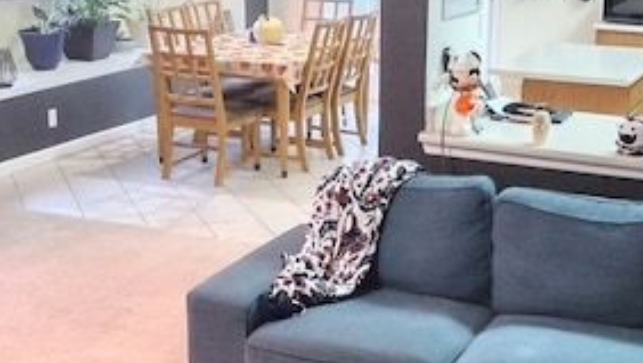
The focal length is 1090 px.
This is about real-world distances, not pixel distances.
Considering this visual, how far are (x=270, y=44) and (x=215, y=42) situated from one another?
15.5 inches

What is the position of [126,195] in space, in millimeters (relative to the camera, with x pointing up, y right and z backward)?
(-75, -1074, -6217)

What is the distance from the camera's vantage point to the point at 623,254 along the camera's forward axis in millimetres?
3180

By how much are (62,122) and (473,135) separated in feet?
12.5

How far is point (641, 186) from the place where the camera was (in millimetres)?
3627

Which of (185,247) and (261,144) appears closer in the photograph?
(185,247)

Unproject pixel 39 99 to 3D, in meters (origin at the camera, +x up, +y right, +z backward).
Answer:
(0.50, -1.69, -6.84)

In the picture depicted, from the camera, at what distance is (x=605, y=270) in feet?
10.5

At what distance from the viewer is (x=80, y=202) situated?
239 inches

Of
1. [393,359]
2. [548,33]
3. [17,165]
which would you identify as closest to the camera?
[393,359]

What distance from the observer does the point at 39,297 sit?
463 cm

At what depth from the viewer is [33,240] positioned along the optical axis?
17.7 ft

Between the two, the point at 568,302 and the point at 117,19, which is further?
the point at 117,19

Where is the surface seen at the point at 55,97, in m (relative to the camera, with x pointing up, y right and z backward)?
(0.52, -1.63, -6.97)

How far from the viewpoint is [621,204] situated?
131 inches

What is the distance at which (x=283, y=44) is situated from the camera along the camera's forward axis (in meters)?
7.02

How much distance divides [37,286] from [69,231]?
0.79m

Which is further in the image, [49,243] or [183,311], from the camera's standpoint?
[49,243]

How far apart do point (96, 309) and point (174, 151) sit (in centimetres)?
273

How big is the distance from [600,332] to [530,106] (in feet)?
4.52

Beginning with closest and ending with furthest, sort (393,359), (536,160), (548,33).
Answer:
(393,359)
(536,160)
(548,33)

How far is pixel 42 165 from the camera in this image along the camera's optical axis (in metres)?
6.84

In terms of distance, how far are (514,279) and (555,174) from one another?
588 millimetres
